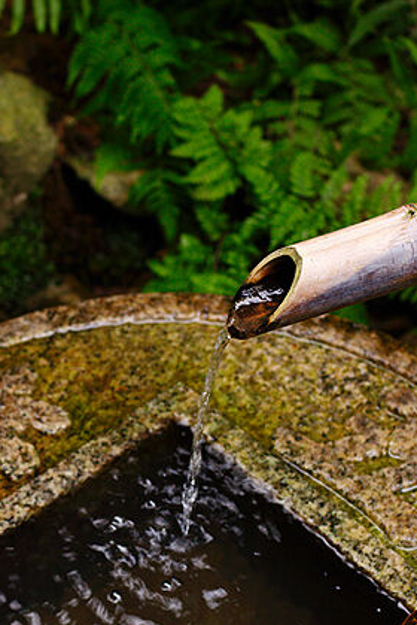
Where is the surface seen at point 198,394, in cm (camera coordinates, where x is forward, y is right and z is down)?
(305, -3, 22)

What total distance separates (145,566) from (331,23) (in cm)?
291

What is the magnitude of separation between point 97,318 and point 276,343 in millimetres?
519

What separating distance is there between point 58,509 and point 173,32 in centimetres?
248

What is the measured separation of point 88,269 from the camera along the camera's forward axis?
182 inches

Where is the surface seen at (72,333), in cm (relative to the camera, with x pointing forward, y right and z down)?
(322, -39, 6)

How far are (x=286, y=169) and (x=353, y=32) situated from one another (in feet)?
2.89

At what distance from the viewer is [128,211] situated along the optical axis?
4481mm

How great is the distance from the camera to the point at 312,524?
2753 millimetres

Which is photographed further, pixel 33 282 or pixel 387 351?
pixel 33 282

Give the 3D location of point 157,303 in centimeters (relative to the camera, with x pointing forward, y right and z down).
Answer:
(328, -15, -3)

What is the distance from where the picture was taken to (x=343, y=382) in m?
3.13

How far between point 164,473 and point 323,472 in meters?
0.43

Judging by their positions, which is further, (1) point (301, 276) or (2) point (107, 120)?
(2) point (107, 120)

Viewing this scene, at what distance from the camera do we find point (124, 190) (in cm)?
448

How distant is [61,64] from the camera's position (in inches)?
188

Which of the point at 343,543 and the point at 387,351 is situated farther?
the point at 387,351

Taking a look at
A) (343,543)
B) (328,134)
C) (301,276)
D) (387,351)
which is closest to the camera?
(301,276)

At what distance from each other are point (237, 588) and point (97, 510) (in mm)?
411

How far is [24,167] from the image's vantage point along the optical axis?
4.41m

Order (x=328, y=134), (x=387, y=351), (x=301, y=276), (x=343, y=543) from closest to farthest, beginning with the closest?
1. (x=301, y=276)
2. (x=343, y=543)
3. (x=387, y=351)
4. (x=328, y=134)

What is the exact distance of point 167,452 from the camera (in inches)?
118

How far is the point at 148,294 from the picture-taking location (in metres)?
3.31
